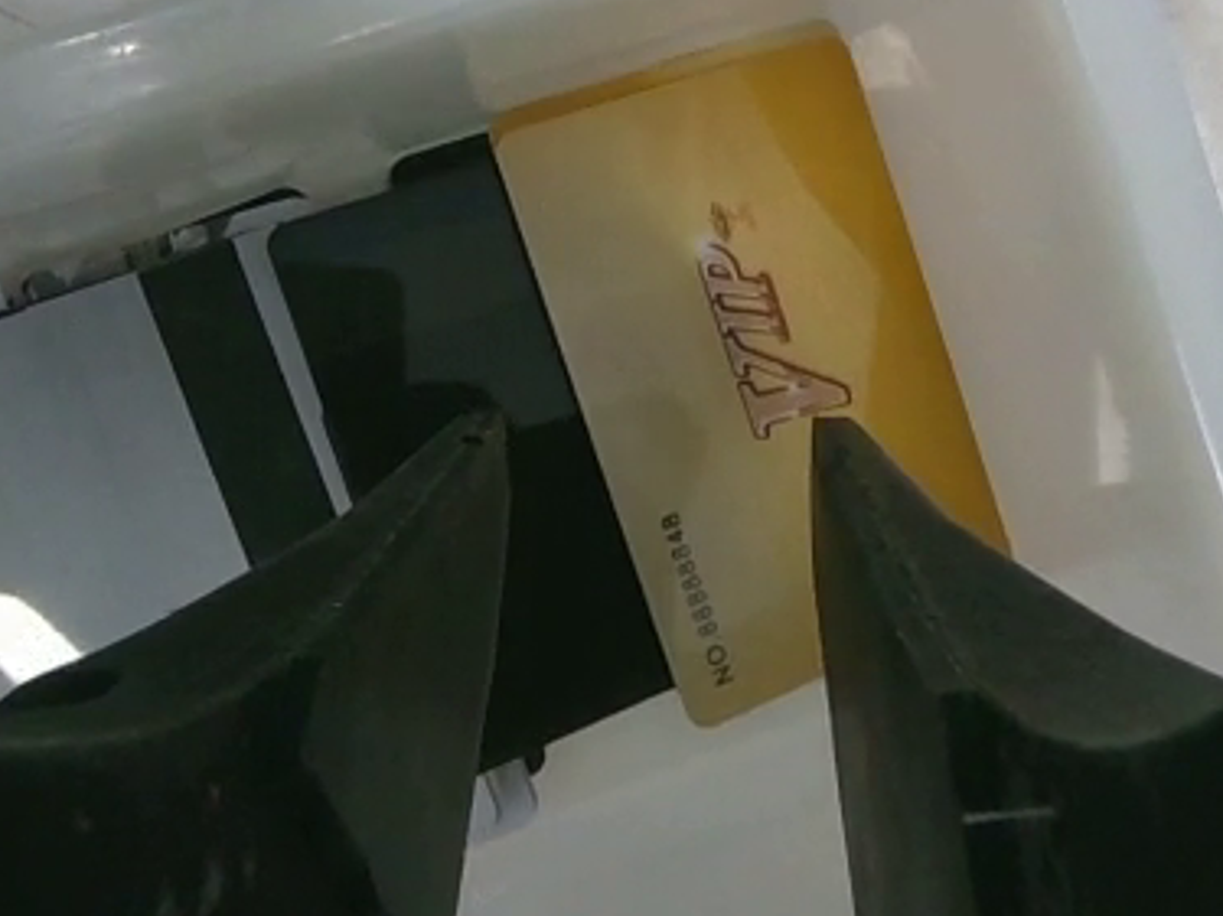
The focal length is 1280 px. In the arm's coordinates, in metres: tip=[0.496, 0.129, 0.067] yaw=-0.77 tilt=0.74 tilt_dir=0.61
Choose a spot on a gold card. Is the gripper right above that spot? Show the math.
Gold card: pixel (706, 203)
Where the gripper would land: (630, 391)
Error right in the picture ≈ 0.011 m
Error up in the picture ≈ 0.025 m
Picture right, in the arm's axes = (cos(yaw), sin(yaw)) = (cos(-0.77), sin(-0.77)) = (0.718, -0.696)
Picture up, in the arm's axes = (-sin(yaw), cos(yaw)) = (0.696, 0.718)
Move = error right × picture right + error up × picture up = 0.011 × (0.718, -0.696) + 0.025 × (0.696, 0.718) = (0.025, 0.010) m
New position = tip + move = (0.496, 0.129) + (0.025, 0.010) = (0.521, 0.139) m
Length of the move = √(0.025² + 0.010²) = 0.027 m
Lined up (within 0.02 m)? 0.027 ≥ 0.02, so no
